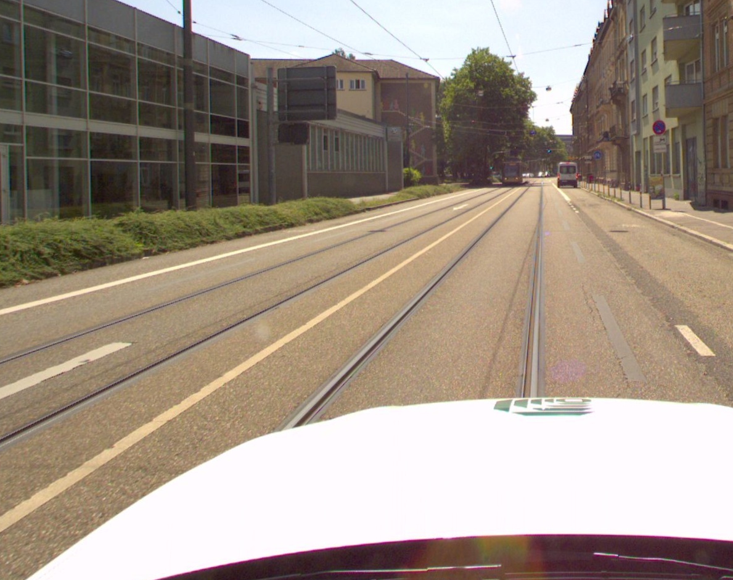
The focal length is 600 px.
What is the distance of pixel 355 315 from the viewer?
6.94m

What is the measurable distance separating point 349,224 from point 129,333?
13.8 metres

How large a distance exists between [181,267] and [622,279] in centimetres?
767

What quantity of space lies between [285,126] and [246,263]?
66.1ft

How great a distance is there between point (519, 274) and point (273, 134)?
2338 cm

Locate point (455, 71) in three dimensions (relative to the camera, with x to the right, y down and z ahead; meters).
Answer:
(10.30, -25.69, 69.57)

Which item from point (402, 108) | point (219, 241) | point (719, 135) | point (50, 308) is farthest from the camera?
point (402, 108)

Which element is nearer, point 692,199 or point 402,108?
point 692,199

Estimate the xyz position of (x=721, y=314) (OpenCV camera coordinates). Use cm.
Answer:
(370, 34, 576)

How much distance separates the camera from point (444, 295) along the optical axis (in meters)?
7.77

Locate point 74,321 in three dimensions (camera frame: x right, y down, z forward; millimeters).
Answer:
(-3004, 238, 7831)

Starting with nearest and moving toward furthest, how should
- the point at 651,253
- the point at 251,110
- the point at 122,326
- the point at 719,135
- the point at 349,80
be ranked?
1. the point at 122,326
2. the point at 651,253
3. the point at 719,135
4. the point at 251,110
5. the point at 349,80

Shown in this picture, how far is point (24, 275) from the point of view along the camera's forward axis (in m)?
11.4

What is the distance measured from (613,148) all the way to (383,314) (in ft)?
162

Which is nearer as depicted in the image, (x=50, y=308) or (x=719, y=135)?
(x=50, y=308)

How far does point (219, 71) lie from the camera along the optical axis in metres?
29.1

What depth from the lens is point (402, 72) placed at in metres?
77.0

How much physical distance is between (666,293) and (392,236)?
9.08 meters

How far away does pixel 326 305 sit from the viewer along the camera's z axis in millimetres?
7472

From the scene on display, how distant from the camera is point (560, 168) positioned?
55.5 meters

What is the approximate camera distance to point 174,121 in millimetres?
29550

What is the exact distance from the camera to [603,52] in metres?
53.8

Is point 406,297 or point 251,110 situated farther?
point 251,110
